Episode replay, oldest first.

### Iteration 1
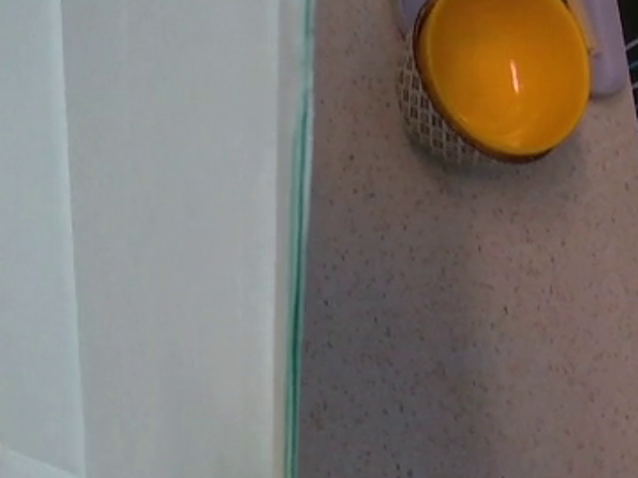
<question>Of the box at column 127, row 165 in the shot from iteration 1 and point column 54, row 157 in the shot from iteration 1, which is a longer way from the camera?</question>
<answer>Point column 54, row 157 in the shot from iteration 1</answer>

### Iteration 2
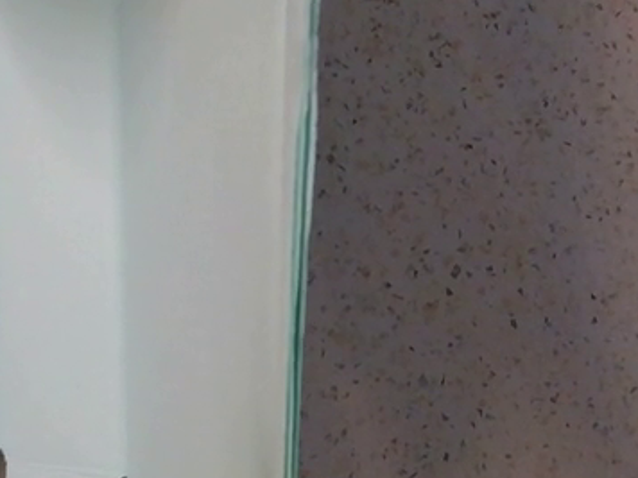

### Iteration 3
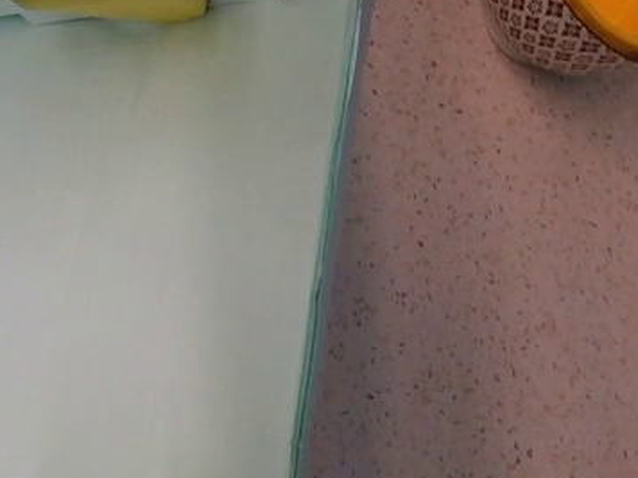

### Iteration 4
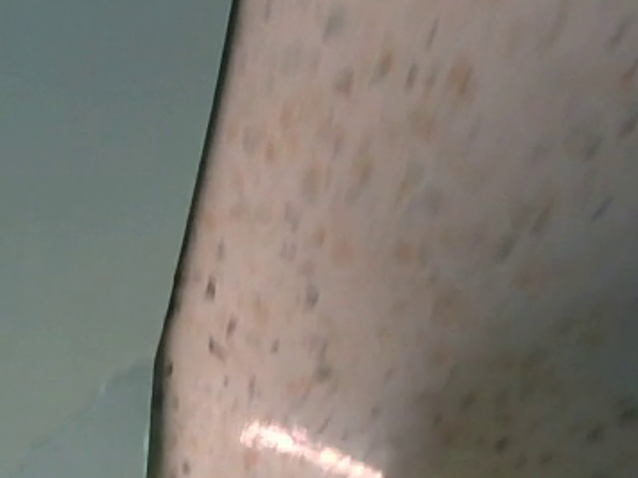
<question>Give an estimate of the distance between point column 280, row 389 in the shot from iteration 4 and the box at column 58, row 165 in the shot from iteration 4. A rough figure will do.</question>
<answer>0.05 m</answer>

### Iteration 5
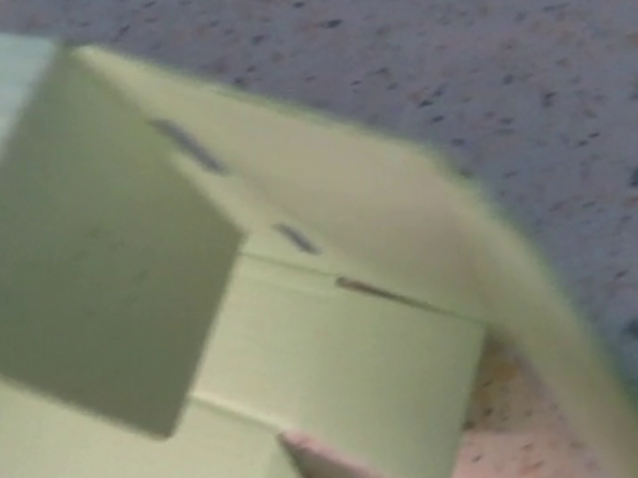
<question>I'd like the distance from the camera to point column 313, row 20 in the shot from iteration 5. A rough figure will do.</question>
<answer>0.18 m</answer>
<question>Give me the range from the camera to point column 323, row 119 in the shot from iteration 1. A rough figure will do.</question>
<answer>0.45 m</answer>
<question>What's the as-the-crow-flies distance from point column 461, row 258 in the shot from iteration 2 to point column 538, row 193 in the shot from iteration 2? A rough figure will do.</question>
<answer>0.04 m</answer>
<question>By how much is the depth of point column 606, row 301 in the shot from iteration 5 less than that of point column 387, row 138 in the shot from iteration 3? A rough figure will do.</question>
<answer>0.19 m</answer>
